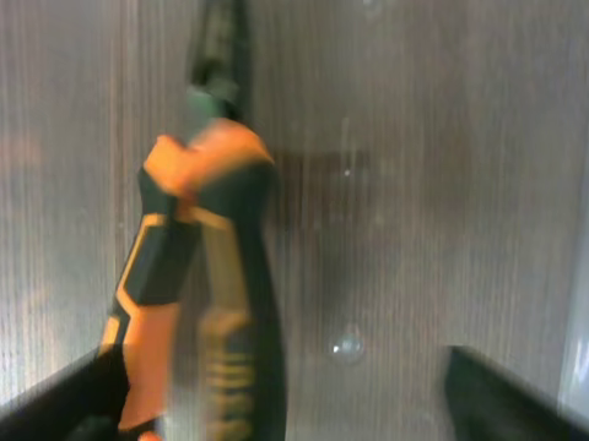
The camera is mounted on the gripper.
3D dist point column 95, row 207 to point column 384, row 168 = 4.0 inches
estimated depth of point column 384, row 168 = 5.6 inches
camera-to-point column 95, row 207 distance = 5.4 inches
point column 379, row 134 camera range = 5.6 inches
point column 520, row 92 camera distance = 5.7 inches
